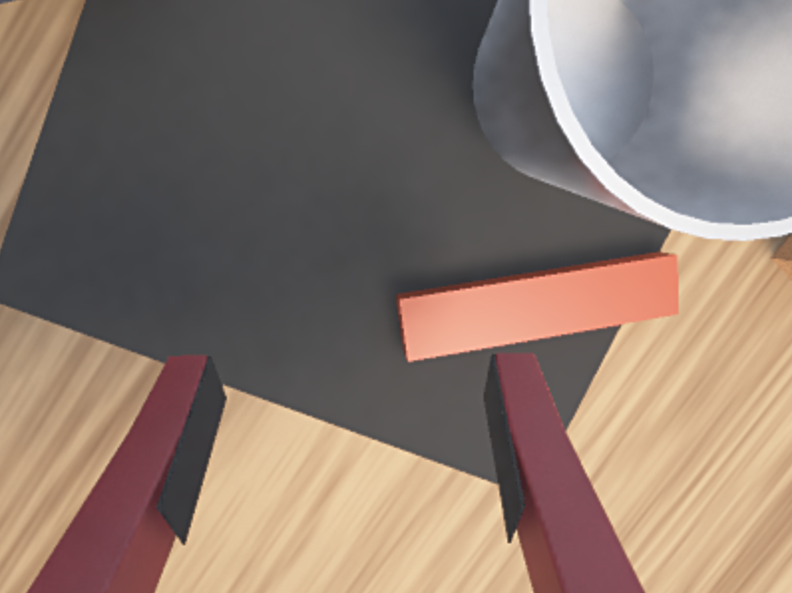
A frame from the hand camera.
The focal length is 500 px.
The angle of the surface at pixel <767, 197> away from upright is 10 deg.
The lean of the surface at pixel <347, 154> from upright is 90 deg.
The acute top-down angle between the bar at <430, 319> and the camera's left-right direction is 8 deg.
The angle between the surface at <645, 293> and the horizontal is 0 deg.
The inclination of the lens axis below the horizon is 76 deg.
